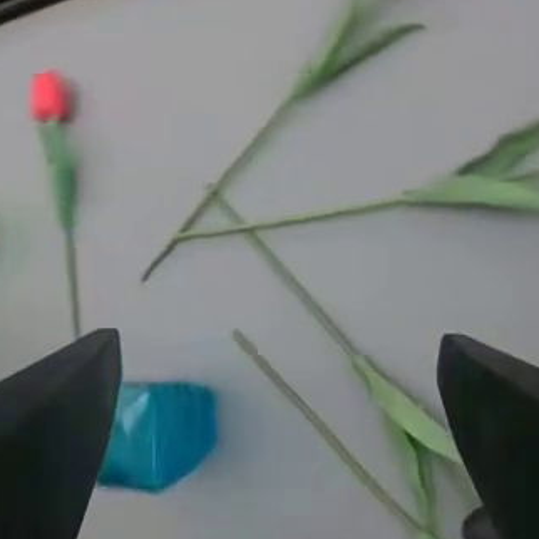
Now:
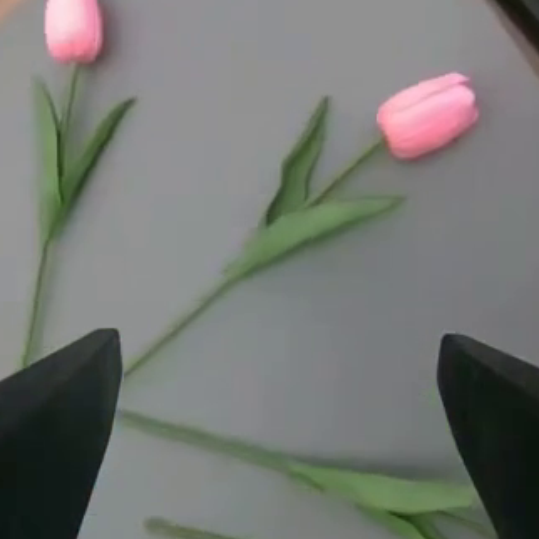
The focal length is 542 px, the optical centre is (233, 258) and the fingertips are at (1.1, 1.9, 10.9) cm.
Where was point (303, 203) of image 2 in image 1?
[500, 174]
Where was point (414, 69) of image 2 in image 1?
out of view
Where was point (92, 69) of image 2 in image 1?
out of view
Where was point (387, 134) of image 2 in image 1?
out of view
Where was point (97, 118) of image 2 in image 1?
[385, 24]
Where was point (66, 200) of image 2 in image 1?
[322, 77]
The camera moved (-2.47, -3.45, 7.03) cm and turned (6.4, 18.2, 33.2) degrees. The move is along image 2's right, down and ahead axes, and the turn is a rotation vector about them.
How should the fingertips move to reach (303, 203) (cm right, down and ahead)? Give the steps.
Match in image 1: (500, 174)
Lens distortion: small
Corrected for the turn = (500, 174) rotated by (-6.4, -18.2, -33.2) degrees = (253, 164)
Parallax in x = 253 − 303 = -50 px
Pixels from centre = 253 − 233 = 20 px
Depth = (focal length × move right − pixels from centre × move ahead) / parallax = (542 × (-2.47) − 20 × 7.03) / (-50) = (-1338.74 − 140.6) / (-50) = -1479.34 / (-50) = 29.6 cm
Right of the camera = (x − centre x) × depth / focal length = (303 − 233) × 29.6 / 542 = 3.8 cm
Down from the camera = (y − centre y) × depth / focal length = (203 − 258) × 29.6 / 542 = -3.0 cm
From the fingertips = (right, down, depth) − fingertips = (3.8, -3.0, 29.6) − (1.1, 1.9, 10.9) = (2.7, -4.9, 18.7) cm
Between the fingers? no
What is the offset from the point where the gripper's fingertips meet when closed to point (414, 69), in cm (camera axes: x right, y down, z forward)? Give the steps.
Match in image 1: out of view, so can't triangulate
Depth by eye ≈ 28.7 cm
Right of the camera = (x − centre x) × depth / focal length = (414 − 233) × 28.7 / 542 = 9.6 cm
Down from the camera = (y − centre y) × depth / focal length = (69 − 258) × 28.7 / 542 = -10.0 cm
From the fingertips = (right, down, depth) − fingertips = (9.6, -10.0, 28.7) − (1.1, 1.9, 10.9) = (8.5, -11.9, 17.8) cm
Between the fingers? no
